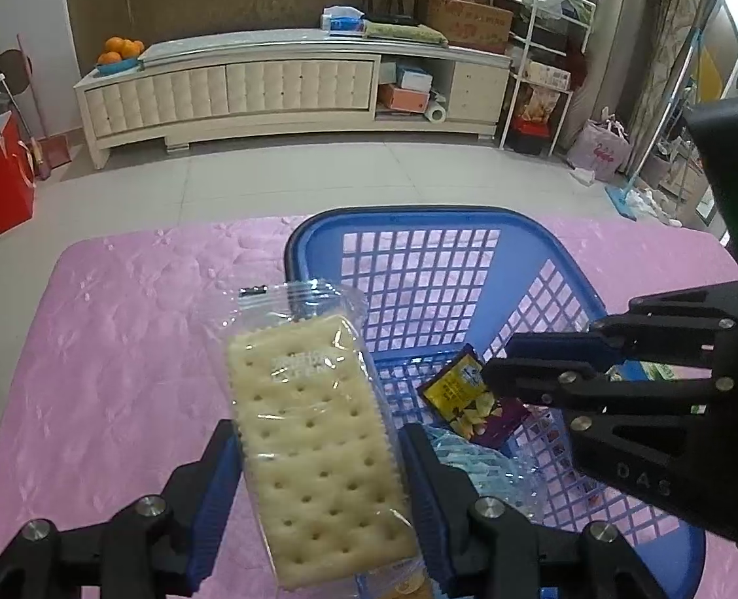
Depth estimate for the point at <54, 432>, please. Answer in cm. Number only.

22.9

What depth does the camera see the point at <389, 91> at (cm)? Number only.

145.0

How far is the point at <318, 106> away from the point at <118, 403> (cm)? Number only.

141.3

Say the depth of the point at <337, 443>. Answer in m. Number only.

0.101

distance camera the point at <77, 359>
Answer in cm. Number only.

27.6

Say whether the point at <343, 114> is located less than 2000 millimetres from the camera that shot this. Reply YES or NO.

YES

